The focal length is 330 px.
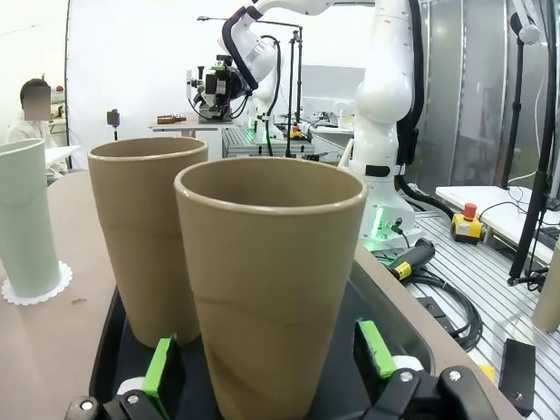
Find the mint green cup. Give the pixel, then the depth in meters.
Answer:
[18,222], 0.246 meters

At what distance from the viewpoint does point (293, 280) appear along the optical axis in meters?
0.113

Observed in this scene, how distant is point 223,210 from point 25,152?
0.261 metres

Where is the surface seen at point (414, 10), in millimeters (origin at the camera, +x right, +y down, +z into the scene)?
(294, -433, 580)

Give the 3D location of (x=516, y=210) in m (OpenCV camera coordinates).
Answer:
(0.760, -0.006, 0.863)

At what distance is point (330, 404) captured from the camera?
0.614ft

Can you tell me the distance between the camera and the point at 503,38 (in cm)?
208.8

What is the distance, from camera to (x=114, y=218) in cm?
18.4

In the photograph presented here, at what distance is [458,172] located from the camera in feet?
9.494

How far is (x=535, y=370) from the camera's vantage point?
1.151 ft

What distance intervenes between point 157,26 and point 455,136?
9.861ft

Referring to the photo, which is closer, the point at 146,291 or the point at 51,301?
the point at 146,291

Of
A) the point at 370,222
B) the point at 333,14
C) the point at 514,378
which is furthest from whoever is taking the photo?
the point at 333,14

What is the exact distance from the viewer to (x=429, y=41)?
2.923 m

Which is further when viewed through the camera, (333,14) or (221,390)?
(333,14)

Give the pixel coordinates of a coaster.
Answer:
(35, 299)

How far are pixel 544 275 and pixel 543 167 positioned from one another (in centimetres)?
25.1

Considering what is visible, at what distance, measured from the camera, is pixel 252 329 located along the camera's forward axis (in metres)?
0.124
